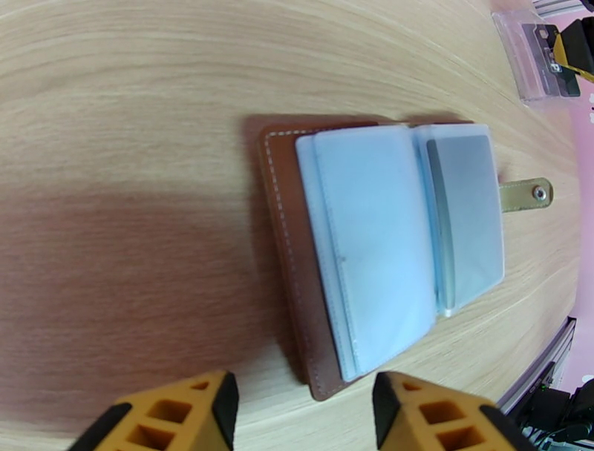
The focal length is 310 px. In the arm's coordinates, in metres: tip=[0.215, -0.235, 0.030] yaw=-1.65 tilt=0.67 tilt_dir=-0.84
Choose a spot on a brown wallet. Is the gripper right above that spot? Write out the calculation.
Brown wallet: at (285, 193)
Spot straight below the gripper: (273, 358)
Offset right in the image: about -0.001 m
Offset up in the image: about 0.061 m
Image right, in the arm's axes = (cos(yaw), sin(yaw)) = (cos(-1.65), sin(-1.65)) = (-0.079, -0.997)
Image up, in the arm's axes = (-sin(yaw), cos(yaw)) = (0.997, -0.079)
Move = offset right * image right + offset up * image up = -0.001 * (-0.079, -0.997) + 0.061 * (0.997, -0.079) = (0.061, -0.004) m
New position = tip + move = (0.215, -0.235) + (0.061, -0.004) = (0.276, -0.239) m
Length of the move = sqrt(0.061^2 + (-0.004)^2) = 0.061 m
Lined up (within 0.02 m)? 0.061 >= 0.02, so no
